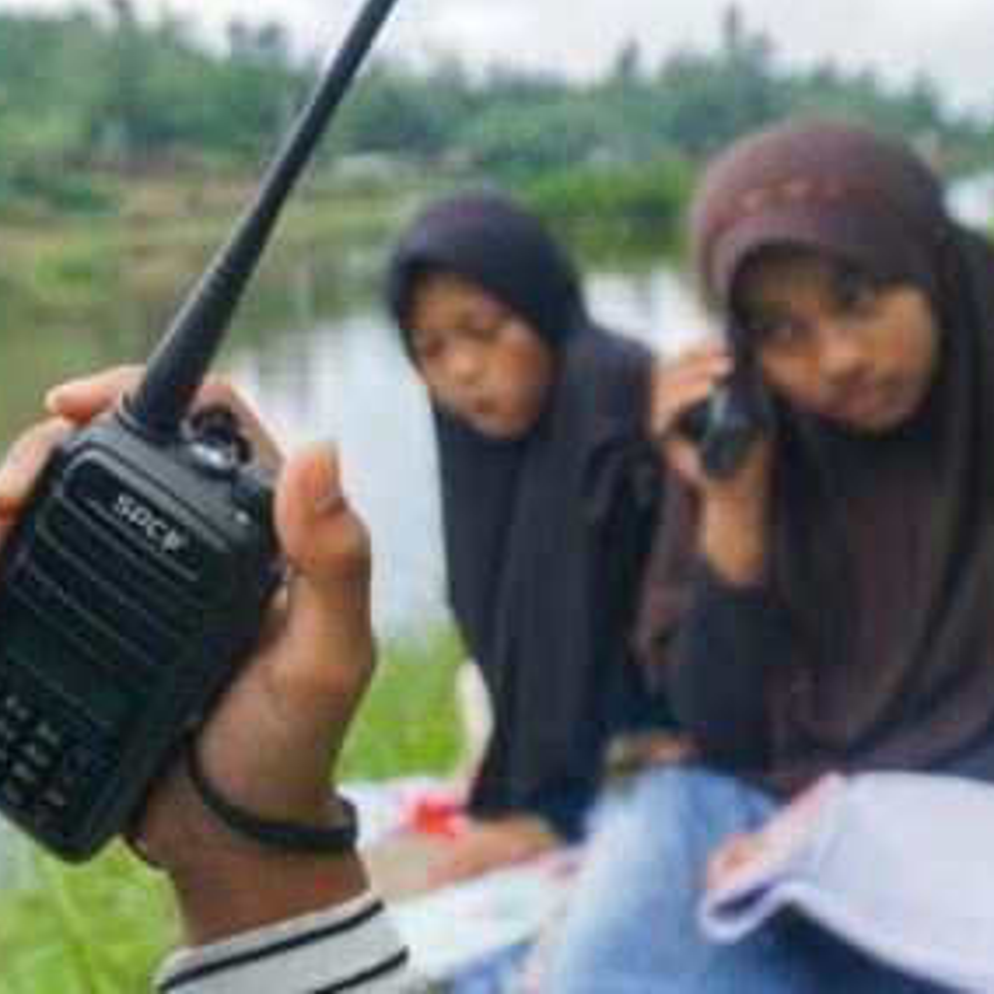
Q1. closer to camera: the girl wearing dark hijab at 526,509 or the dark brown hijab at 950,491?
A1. The dark brown hijab.

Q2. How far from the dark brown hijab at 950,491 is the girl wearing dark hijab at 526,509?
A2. 0.54 m.

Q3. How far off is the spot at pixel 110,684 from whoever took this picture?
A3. 1.46 m.

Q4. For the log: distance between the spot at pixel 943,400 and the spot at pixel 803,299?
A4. 0.16 m.

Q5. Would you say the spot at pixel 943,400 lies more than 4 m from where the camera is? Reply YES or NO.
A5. NO.

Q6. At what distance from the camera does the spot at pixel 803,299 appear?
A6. 2.41 m.

